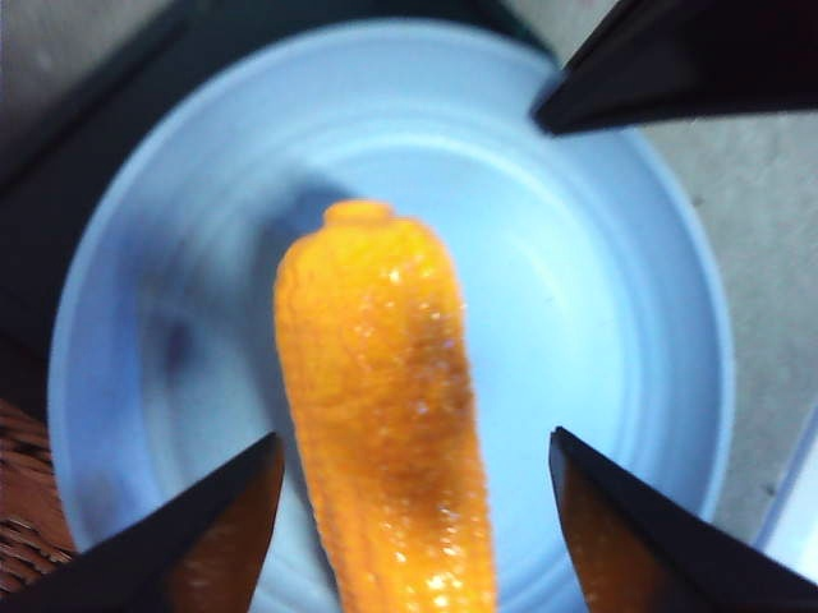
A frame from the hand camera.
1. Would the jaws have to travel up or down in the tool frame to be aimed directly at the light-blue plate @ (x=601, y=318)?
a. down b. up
a. down
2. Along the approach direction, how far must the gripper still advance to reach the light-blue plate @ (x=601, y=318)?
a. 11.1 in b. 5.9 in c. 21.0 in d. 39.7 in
b. 5.9 in
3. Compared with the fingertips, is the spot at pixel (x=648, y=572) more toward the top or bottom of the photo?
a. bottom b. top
a. bottom
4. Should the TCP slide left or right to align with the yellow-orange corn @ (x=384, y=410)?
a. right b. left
b. left
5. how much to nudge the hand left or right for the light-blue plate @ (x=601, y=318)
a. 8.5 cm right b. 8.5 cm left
a. 8.5 cm right
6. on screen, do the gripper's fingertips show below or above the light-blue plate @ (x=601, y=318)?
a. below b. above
a. below
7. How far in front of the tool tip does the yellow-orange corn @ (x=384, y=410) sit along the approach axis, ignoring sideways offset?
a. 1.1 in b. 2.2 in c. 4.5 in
a. 1.1 in
